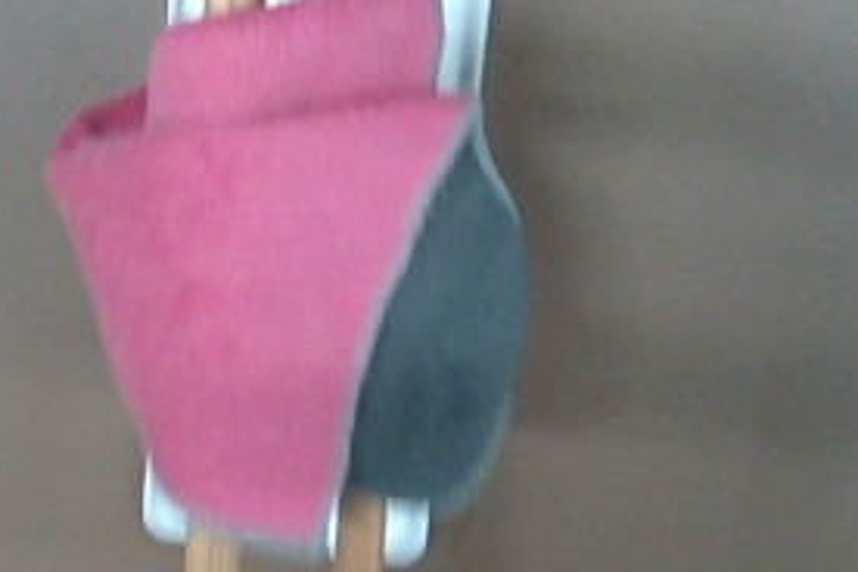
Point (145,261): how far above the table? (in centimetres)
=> 13.2 centimeters
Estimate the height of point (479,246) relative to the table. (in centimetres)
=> 9.6 centimeters
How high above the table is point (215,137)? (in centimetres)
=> 13.6 centimeters
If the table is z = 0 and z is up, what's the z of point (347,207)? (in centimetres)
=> 12.9 centimeters
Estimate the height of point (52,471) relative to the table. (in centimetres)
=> 0.0 centimeters
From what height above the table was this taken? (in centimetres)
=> 41.9 centimeters
